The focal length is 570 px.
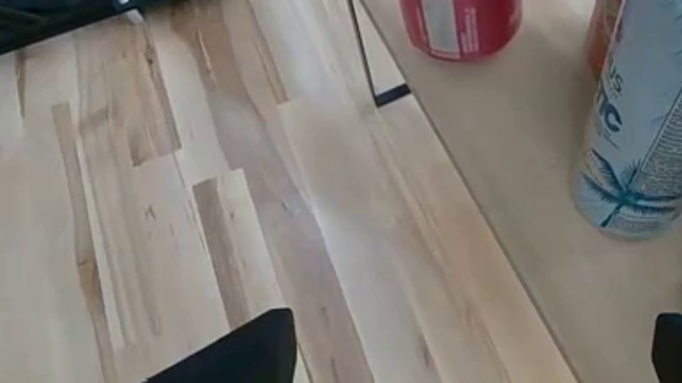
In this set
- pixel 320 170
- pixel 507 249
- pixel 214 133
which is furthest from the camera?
pixel 214 133

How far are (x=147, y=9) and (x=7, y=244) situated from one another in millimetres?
258

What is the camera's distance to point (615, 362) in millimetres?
235

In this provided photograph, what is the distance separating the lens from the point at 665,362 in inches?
3.64

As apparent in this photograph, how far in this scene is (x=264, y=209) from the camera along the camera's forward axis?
484 millimetres

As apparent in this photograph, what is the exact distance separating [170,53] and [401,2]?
1.110 feet

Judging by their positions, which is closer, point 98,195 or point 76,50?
point 98,195

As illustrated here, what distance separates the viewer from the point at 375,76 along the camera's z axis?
1.712 ft

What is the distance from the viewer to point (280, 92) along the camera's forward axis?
53.7 cm

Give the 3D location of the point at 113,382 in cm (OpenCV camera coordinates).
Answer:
(-16.5, 14.1, 44.3)

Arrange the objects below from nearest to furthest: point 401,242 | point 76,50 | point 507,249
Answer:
1. point 507,249
2. point 401,242
3. point 76,50

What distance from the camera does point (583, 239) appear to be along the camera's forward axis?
0.264 m

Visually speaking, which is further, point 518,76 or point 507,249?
point 518,76

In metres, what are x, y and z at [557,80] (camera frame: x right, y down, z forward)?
(0.120, -0.062, 0.308)

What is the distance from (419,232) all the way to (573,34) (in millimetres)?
189

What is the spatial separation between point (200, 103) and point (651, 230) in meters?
0.415

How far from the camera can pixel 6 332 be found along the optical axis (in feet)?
1.578

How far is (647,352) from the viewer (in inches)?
9.19

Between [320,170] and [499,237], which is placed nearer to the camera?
[499,237]

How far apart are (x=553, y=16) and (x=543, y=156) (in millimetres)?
95

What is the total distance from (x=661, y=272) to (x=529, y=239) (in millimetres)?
64

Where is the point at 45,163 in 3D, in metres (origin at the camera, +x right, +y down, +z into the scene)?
(-0.255, -0.023, 0.552)

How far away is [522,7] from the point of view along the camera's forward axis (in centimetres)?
33.6
